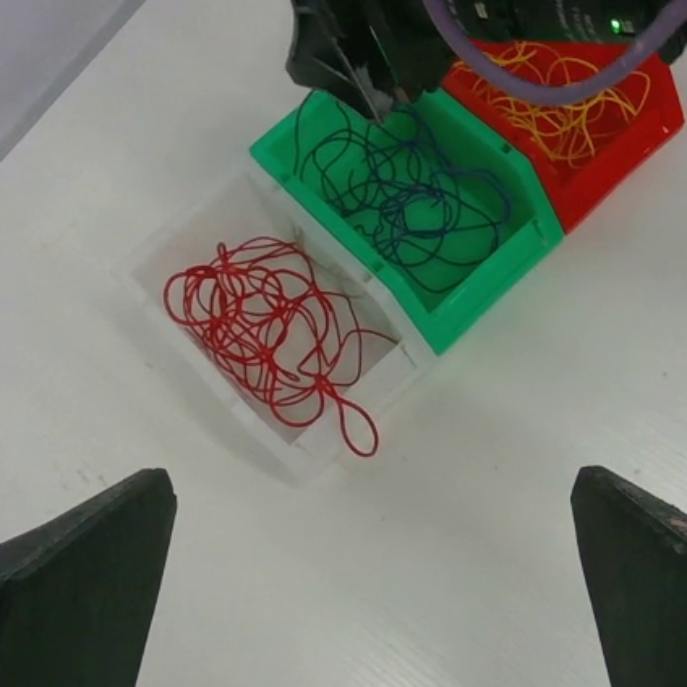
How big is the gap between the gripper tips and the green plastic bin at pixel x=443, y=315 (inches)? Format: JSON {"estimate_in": 12.4}
